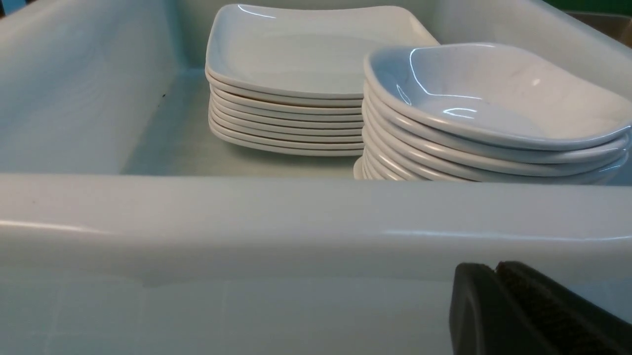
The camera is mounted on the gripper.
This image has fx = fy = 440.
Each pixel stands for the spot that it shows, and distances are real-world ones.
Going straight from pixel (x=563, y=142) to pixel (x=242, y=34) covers 15.1 inches.
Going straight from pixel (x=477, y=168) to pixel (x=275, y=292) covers 4.2 inches.
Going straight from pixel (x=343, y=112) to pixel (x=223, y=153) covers 5.1 inches.
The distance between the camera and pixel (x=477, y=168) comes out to 7.6 inches.
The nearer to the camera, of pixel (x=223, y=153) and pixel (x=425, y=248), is pixel (x=425, y=248).
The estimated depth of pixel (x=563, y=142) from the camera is 7.3 inches.
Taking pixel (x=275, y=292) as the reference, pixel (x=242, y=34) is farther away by 13.8 inches.
